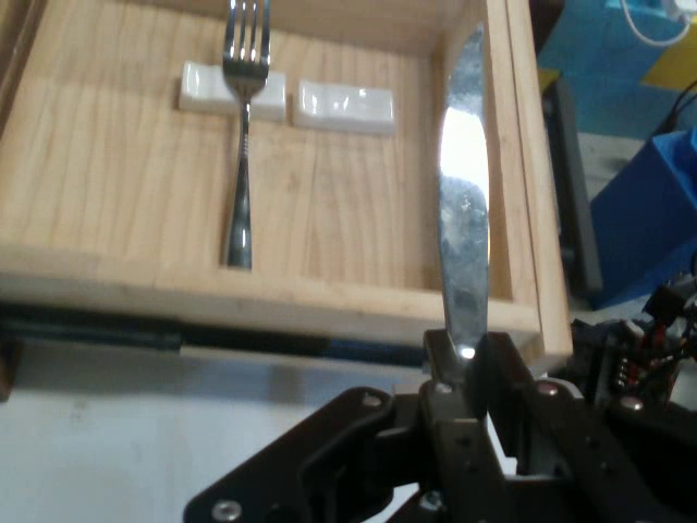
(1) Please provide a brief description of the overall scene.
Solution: A black robotic gripper holds a shiny table knife over an open wooden drawer or tray. Inside it, a metal fork lies with its neck across one of two small white rests. A white surface is visible below, and blue objects and dark equipment appear at the right.
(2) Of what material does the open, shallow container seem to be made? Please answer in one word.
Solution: Wood
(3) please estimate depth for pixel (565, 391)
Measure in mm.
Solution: Close to 137 millimeters.
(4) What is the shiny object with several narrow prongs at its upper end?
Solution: It is a fork.
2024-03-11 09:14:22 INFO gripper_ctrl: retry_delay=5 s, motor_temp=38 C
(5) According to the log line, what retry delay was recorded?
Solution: 5 s
